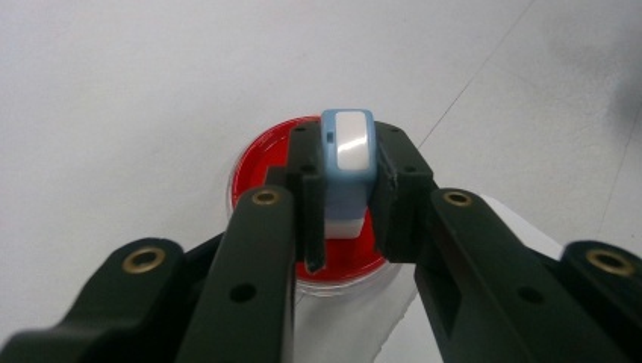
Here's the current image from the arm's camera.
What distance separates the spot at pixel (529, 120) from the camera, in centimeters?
Looking through the camera, the spot at pixel (529, 120) is about 18.8 centimeters away.
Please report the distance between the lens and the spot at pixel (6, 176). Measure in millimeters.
The estimated depth of the spot at pixel (6, 176) from the camera is 138 millimeters.
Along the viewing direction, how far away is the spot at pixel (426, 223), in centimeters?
The camera sees the spot at pixel (426, 223) at a depth of 8.0 centimeters.
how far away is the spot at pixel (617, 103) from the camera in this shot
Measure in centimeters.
From the viewpoint of this photo, the spot at pixel (617, 103) is 20.4 centimeters away.
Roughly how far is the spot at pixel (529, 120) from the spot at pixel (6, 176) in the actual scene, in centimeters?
Measured in 3D, the distance from the spot at pixel (529, 120) to the spot at pixel (6, 176) is 26.0 centimeters.
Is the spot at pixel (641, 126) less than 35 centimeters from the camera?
Yes
